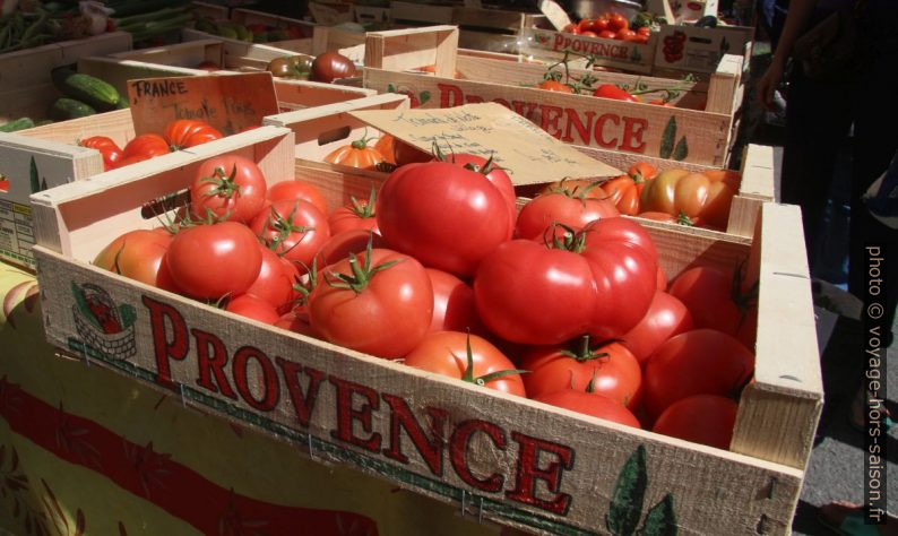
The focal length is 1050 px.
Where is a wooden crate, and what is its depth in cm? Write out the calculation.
Pixel: (463, 415)
Opposite edges: (39, 279), (802, 455)
Span in pixels = √((802 - 39)² + (455 - 279)²) = 783 px
Real span ≈ 43.1 cm
Depth = focal length · real span / span in pixels = 1050 · 43.1 / 783 = 57.8 cm
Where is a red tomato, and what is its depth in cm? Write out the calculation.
Pixel: (569, 284)
Opposite edges: (478, 304), (655, 266)
Span in pixels = √((655 - 478)² + (304 - 266)²) = 181 px
Real span ≈ 10.8 cm
Depth = focal length · real span / span in pixels = 1050 · 10.8 / 181 = 62.7 cm
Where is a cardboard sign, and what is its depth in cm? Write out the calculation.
Pixel: (490, 139)
Opposite edges: (350, 112), (619, 173)
Span in pixels = √((619 - 350)² + (173 - 112)²) = 276 px
Real span ≈ 23.4 cm
Depth = focal length · real span / span in pixels = 1050 · 23.4 / 276 = 89.0 cm
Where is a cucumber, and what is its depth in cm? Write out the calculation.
Pixel: (87, 89)
Opposite edges: (53, 77), (118, 102)
Span in pixels = √((118 - 53)² + (102 - 77)²) = 70 px
Real span ≈ 8.3 cm
Depth = focal length · real span / span in pixels = 1050 · 8.3 / 70 = 124.5 cm
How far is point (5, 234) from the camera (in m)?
0.83
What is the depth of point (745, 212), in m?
0.77
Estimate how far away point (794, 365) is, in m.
0.52
